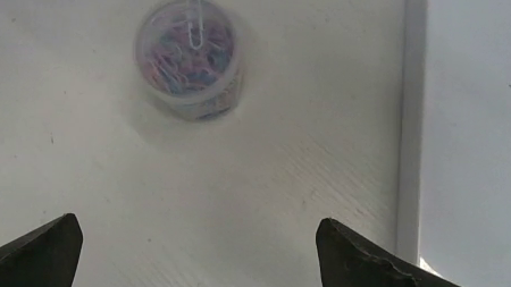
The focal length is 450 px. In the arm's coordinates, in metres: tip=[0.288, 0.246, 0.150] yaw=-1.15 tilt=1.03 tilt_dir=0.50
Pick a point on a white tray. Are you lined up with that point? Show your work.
White tray: pixel (489, 214)
Where the gripper would land if lowered vertically: (235, 235)
Offset right in the image ~ 0.150 m
Offset up in the image ~ 0.013 m
Image right, in the arm's axes = (cos(yaw), sin(yaw)) = (cos(-1.15), sin(-1.15)) = (0.408, -0.913)
Image up, in the arm's axes = (-sin(yaw), cos(yaw)) = (0.913, 0.408)
Move = offset right * image right + offset up * image up = 0.150 * (0.408, -0.913) + 0.013 * (0.913, 0.408) = (0.073, -0.132) m
New position = tip + move = (0.288, 0.246) + (0.073, -0.132) = (0.361, 0.114) m
Length of the move = sqrt(0.073**2 + (-0.132)**2) = 0.151 m
Lined up (within 0.02 m)? 0.151 >= 0.02, so no
